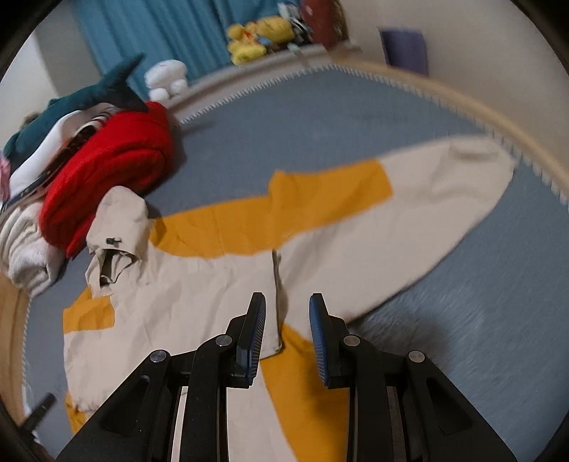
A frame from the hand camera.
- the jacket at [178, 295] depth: 28 cm.
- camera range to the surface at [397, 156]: 31 cm.
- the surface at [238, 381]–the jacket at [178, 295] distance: 25 cm.
